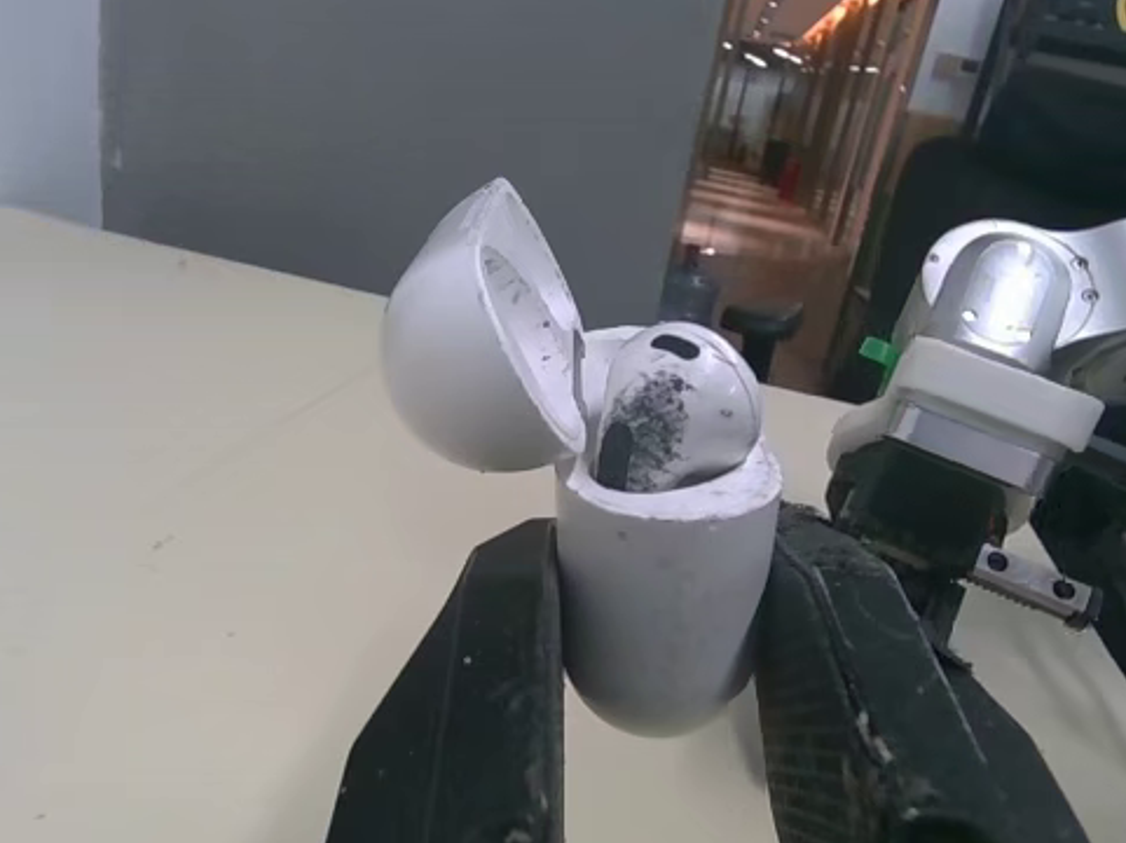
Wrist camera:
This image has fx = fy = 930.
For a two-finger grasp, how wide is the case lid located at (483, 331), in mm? I'd put it at 18mm.
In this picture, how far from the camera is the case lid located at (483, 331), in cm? About 7.0cm.
